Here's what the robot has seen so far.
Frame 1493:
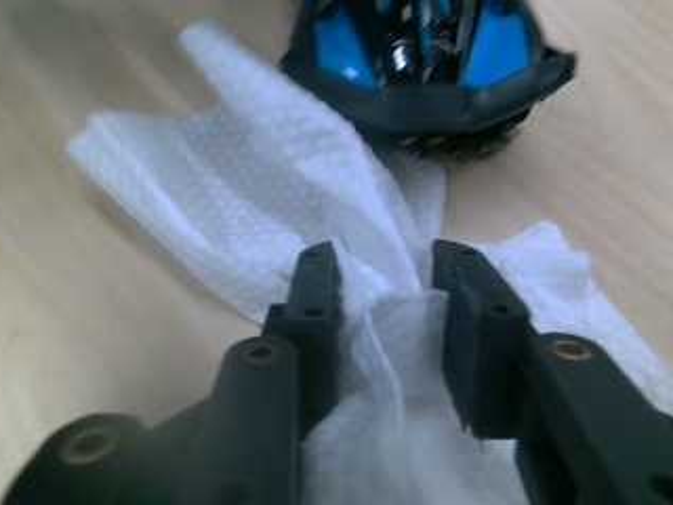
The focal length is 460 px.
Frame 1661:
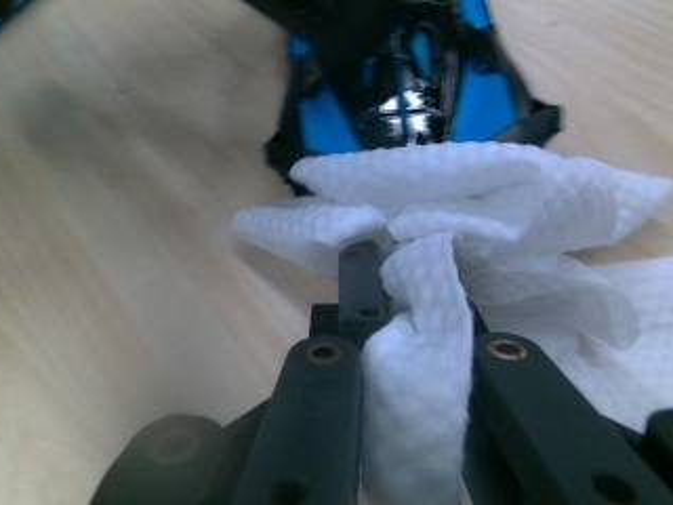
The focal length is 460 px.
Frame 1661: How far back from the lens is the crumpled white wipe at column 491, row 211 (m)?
around 0.084 metres

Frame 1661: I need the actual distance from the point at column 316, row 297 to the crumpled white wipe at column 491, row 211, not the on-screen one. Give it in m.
around 0.056 metres

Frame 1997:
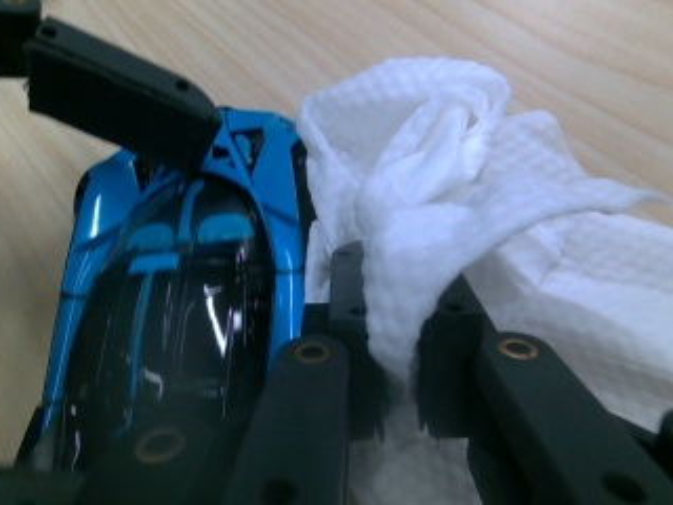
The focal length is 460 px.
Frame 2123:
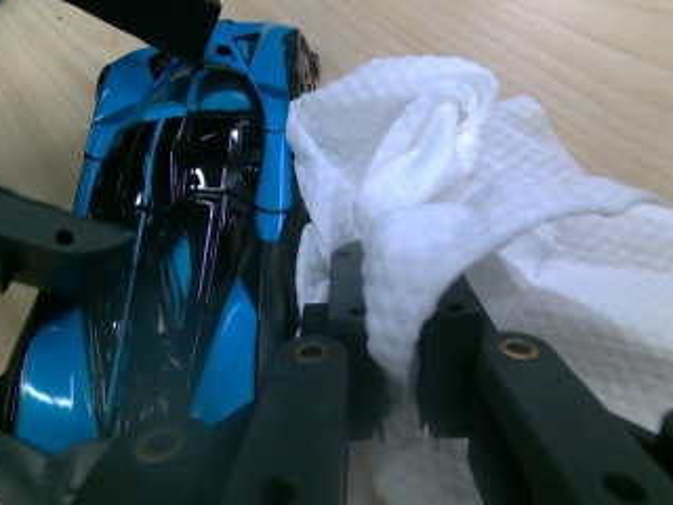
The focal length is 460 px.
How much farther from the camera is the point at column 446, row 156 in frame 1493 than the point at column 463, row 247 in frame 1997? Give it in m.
0.058 metres

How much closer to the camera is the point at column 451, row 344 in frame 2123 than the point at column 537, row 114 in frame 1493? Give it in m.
0.069 metres

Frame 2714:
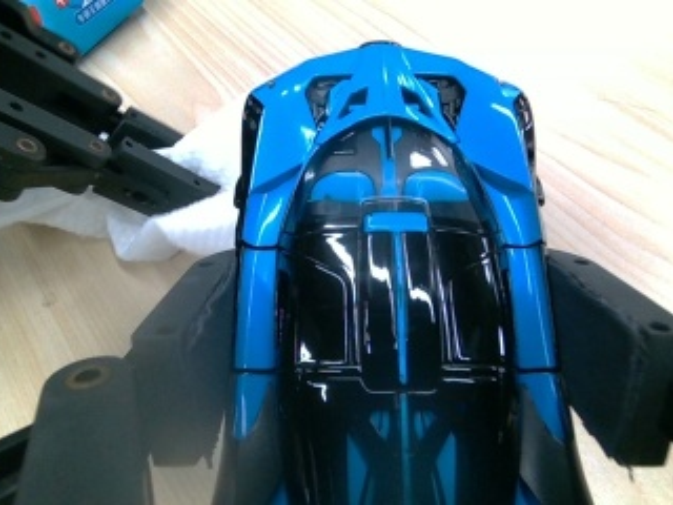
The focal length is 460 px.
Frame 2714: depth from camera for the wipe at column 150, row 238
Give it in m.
around 0.177 metres

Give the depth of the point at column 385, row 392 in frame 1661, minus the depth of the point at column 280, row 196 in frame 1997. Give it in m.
-0.034 metres

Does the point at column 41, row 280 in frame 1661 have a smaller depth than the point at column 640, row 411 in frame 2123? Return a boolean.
false

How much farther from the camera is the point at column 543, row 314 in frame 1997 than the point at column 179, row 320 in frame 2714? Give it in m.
0.028 metres

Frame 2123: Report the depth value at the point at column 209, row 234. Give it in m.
around 0.103 metres

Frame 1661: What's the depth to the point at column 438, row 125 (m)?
around 0.112 metres

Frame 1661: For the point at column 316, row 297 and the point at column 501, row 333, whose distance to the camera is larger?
the point at column 316, row 297

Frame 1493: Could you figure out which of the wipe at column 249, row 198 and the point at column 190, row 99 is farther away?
the point at column 190, row 99

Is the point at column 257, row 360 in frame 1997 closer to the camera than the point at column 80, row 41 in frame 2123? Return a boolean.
true

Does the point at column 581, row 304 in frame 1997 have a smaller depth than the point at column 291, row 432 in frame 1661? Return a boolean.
false

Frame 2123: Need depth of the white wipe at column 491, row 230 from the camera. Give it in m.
around 0.076 metres

